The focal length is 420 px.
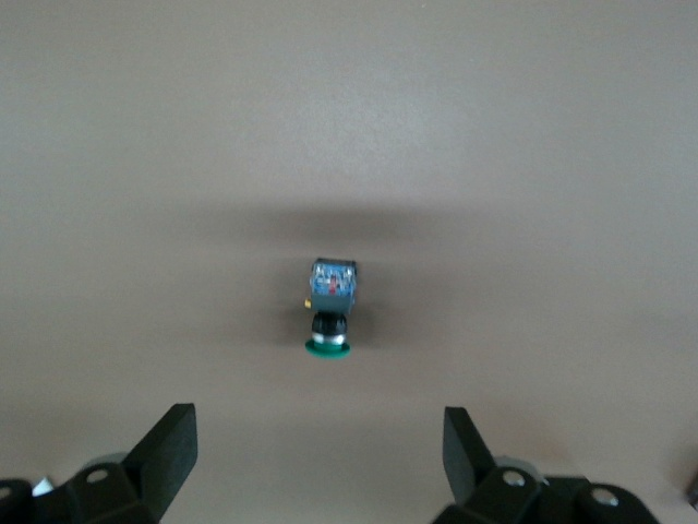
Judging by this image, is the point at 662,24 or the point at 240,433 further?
the point at 240,433

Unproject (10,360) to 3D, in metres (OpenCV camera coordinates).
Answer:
(-0.314, 0.089, 0.384)

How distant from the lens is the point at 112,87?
0.331 meters

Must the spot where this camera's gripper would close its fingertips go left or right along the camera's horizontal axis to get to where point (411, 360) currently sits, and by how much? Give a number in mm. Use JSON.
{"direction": "right", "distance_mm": 64}

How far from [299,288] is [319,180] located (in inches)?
3.67

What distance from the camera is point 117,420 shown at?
396 mm

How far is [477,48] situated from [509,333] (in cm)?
23.5

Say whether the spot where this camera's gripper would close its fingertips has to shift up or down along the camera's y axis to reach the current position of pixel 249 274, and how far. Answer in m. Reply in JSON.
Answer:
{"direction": "up", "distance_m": 0.050}

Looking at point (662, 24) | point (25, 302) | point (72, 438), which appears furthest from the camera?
point (72, 438)

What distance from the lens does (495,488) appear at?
0.101m

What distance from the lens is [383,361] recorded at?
1.241 ft

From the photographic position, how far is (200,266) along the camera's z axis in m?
0.362

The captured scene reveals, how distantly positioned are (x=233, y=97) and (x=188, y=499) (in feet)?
1.243

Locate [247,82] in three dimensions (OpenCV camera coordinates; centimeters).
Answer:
(-8.2, -14.2, 32.9)

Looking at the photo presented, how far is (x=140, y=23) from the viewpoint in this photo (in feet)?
1.052

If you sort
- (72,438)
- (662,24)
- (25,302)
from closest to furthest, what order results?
(662,24) < (25,302) < (72,438)

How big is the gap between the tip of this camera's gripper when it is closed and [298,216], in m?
0.214

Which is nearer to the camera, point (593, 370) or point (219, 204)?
point (219, 204)

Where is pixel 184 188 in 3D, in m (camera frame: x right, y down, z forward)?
(-0.138, -0.062, 0.347)

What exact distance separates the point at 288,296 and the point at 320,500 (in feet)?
0.689

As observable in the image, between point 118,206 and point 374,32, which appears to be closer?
point 374,32

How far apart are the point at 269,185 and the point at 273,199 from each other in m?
0.012

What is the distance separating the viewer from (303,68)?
0.326 m

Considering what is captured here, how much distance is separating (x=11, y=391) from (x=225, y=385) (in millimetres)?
202

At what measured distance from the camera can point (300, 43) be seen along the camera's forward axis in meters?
0.322

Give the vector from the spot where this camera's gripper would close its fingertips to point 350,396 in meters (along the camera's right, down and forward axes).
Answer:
(0.010, 0.062, 0.222)

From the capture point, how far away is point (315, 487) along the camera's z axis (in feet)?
1.337
